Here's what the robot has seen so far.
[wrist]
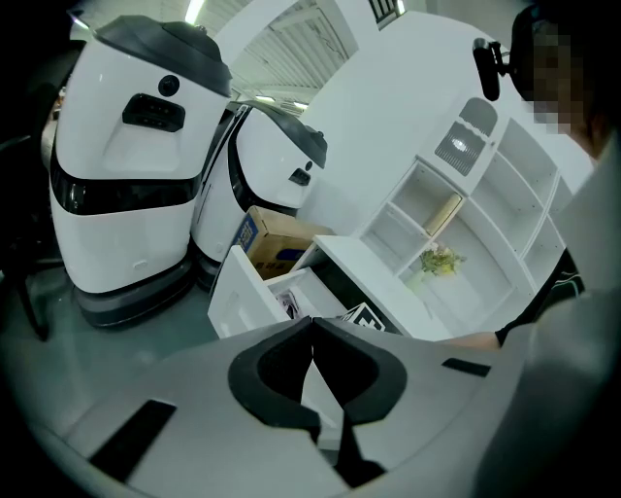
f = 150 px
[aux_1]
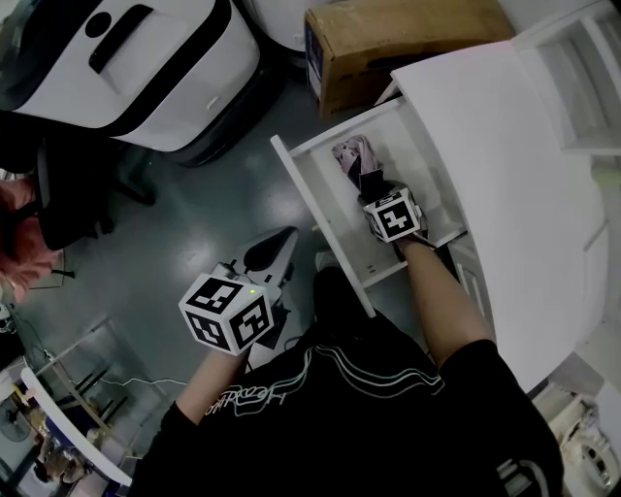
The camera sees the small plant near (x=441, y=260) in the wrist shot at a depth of 62.1 centimeters.
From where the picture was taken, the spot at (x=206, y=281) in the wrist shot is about 76.0 centimeters away.
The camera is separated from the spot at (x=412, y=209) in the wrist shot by 77.0 centimeters.
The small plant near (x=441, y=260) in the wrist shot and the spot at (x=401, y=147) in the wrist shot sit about 75.1 centimeters from each other.
